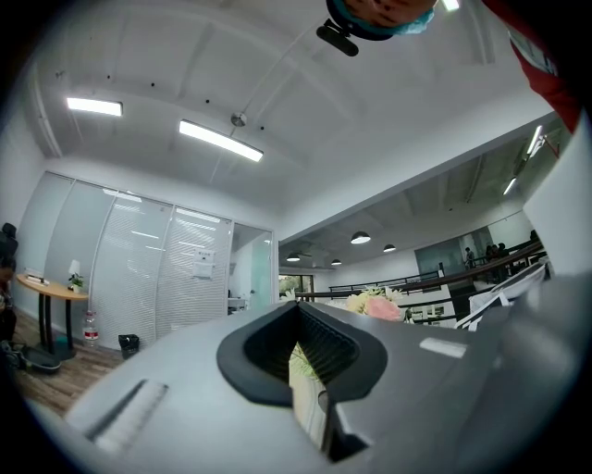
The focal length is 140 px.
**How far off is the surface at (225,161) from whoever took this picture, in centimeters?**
245.1 centimeters.

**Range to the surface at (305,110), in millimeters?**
1929 millimeters.

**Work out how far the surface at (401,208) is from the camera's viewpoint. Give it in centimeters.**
476.0 centimeters.

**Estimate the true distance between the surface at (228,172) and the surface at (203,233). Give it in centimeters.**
140.5 centimeters.

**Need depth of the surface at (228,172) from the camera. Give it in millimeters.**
2662 millimeters.

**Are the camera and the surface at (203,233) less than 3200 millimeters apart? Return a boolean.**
True

